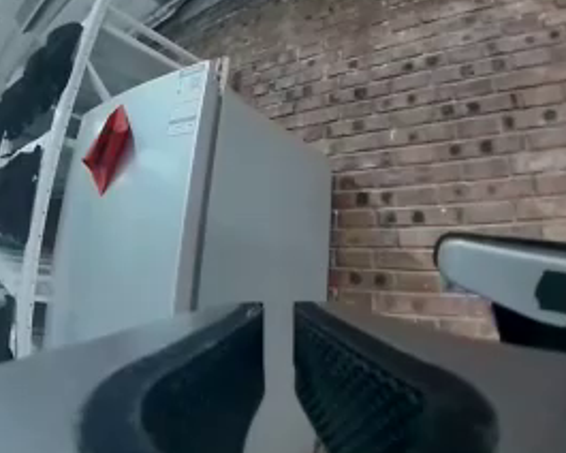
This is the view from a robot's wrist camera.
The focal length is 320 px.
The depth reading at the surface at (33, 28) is 179.0 centimeters.
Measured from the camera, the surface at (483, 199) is 77.8 centimeters away.
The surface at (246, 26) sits 134.2 centimeters from the camera.
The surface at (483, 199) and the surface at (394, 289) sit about 34.2 centimeters from each other.
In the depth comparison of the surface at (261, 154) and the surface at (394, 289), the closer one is the surface at (261, 154).
